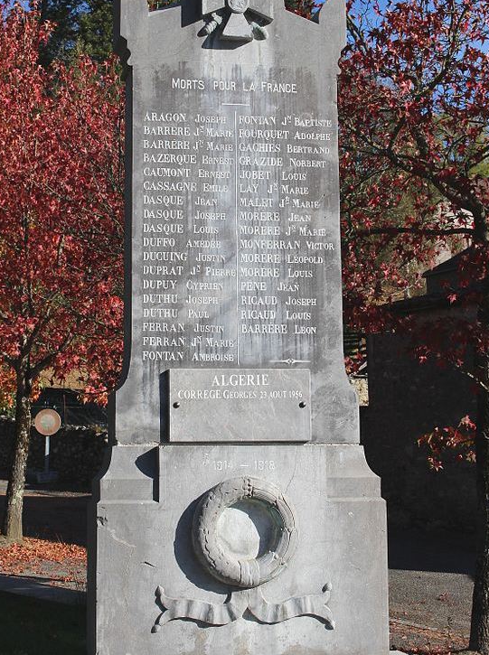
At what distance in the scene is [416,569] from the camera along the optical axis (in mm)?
16028

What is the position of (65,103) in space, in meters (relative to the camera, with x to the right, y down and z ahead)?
(-3.03, -3.79, 16.44)

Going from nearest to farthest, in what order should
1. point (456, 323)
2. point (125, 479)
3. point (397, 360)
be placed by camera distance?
point (125, 479) → point (456, 323) → point (397, 360)

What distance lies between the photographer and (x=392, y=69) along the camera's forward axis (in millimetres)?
10354

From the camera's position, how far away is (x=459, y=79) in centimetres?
1025

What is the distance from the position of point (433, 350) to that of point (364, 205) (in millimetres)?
1871

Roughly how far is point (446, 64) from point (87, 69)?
8.94m

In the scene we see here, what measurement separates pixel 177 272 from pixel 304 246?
830 mm

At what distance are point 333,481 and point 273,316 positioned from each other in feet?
3.57

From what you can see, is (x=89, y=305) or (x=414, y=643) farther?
(x=89, y=305)

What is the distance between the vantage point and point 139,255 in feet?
19.8

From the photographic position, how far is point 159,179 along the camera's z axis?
6127mm

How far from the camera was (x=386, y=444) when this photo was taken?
71.7 feet

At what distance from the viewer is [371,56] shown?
10324 mm

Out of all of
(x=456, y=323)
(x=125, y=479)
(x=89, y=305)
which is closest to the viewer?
(x=125, y=479)

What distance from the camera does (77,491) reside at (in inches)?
1067

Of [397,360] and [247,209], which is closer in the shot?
[247,209]

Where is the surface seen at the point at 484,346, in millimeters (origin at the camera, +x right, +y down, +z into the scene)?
(2355, 186, 9680)

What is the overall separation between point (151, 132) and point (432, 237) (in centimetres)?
506

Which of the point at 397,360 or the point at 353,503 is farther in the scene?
the point at 397,360

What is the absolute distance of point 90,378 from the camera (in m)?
14.5

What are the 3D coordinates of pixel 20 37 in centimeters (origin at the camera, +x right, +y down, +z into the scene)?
(-443, -574, 1920)

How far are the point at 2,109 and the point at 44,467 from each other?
16584mm
